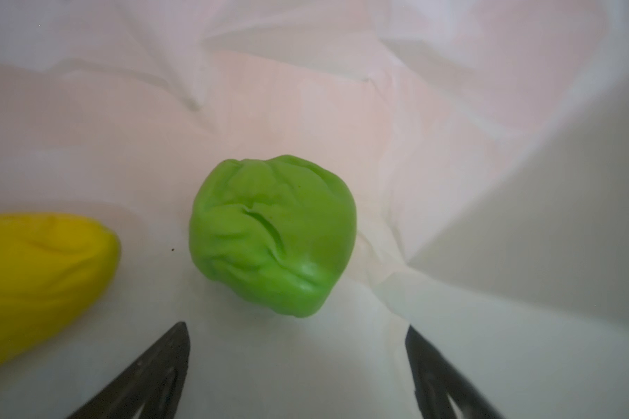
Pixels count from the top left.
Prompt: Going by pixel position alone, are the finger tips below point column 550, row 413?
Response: no

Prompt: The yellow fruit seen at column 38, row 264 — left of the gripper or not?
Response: yes

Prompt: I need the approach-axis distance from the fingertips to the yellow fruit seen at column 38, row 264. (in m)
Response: 0.013 m

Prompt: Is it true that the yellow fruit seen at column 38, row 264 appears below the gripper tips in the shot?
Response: no

